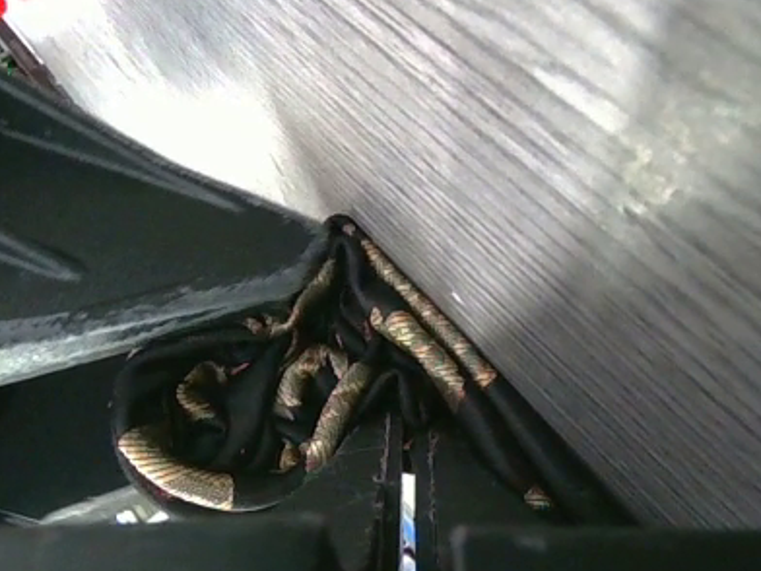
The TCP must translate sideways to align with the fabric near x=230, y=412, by 31 mm to the left.
